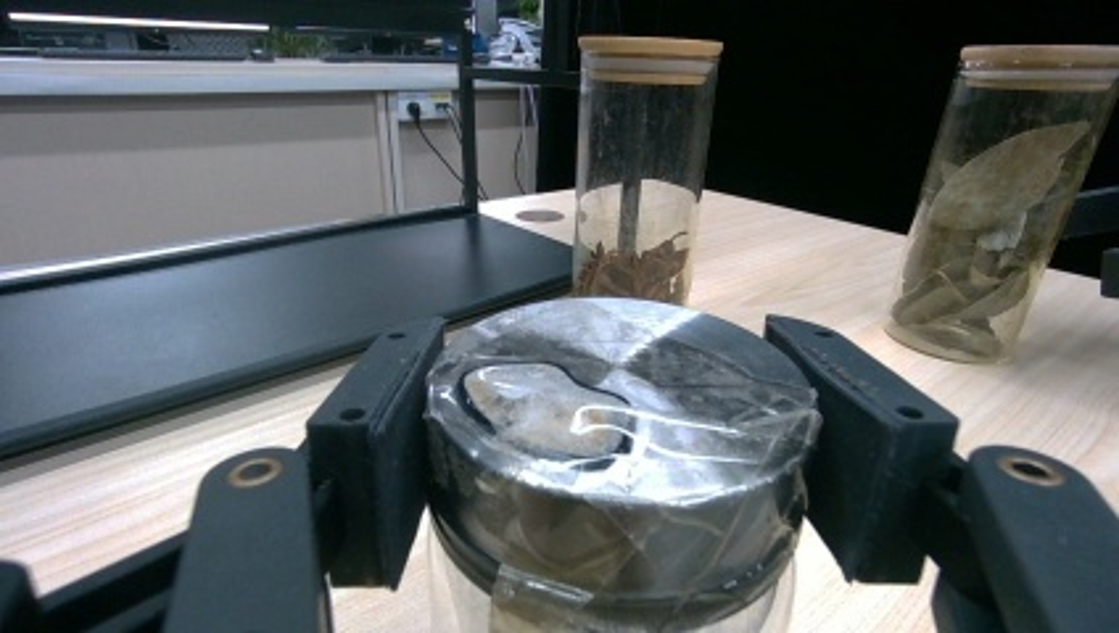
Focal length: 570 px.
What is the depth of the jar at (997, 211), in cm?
27.5
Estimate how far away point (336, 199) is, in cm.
164.4
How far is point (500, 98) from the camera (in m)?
1.79
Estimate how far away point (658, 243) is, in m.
0.28
